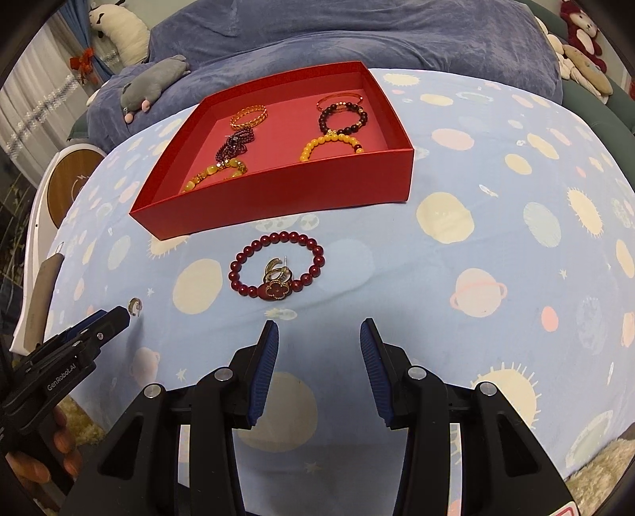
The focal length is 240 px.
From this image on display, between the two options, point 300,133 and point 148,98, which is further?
point 148,98

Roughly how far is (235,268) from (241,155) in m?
0.151

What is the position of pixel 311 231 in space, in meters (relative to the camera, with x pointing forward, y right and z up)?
(0.182, -0.005, 0.027)

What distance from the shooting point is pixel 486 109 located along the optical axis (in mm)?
233

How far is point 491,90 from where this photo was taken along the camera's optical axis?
0.265 metres

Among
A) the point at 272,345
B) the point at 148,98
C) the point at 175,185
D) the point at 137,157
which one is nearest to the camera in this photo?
the point at 272,345

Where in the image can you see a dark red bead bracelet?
(277, 270)

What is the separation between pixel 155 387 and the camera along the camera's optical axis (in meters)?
0.064

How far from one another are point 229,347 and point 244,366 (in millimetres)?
78

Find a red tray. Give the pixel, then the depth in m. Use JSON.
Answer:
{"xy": [277, 195], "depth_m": 0.171}

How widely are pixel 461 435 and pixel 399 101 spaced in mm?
346

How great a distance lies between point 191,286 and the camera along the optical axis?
182mm

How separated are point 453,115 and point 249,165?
25.4 cm

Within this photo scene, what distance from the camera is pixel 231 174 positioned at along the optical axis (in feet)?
0.779

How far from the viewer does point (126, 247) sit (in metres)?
0.229

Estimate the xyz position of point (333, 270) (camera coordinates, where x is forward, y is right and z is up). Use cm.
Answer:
(16.5, 1.0, -0.2)

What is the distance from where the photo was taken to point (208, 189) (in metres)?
0.159

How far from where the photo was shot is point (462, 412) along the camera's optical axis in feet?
0.204

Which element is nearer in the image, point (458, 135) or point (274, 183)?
point (274, 183)
